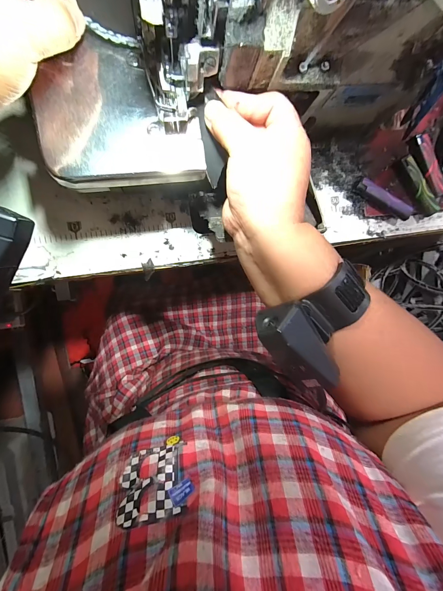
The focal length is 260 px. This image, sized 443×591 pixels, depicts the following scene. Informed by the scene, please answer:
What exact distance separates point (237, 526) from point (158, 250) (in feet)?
0.80

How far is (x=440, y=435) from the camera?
17.8 centimetres

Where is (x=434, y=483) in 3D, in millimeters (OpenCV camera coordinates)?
(131, 115, 161)

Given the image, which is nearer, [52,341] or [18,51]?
[18,51]

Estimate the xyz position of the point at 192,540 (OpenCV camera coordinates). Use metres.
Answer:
(-0.014, 0.119, 0.127)

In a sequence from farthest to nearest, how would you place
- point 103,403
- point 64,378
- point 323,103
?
point 64,378 > point 103,403 > point 323,103

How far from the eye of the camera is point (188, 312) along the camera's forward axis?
0.55 m

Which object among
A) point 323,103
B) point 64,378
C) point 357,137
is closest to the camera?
point 323,103

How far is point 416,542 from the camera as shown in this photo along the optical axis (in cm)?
13.3

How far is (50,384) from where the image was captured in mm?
895

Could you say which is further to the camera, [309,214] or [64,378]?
[64,378]

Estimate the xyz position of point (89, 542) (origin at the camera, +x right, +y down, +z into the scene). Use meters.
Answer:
(-0.069, 0.130, 0.138)

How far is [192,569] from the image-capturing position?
117 millimetres

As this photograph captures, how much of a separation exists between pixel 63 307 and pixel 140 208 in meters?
0.86

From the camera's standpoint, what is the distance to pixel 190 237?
29.5 cm

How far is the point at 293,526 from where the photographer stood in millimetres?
138

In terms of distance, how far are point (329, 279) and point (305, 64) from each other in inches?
5.98

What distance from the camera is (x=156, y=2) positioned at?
0.13 metres

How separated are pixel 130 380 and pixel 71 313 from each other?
682mm

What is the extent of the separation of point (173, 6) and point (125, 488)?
28.1 cm

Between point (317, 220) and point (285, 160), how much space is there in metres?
0.11

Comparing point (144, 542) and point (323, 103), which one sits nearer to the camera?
point (144, 542)

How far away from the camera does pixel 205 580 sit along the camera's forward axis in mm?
116
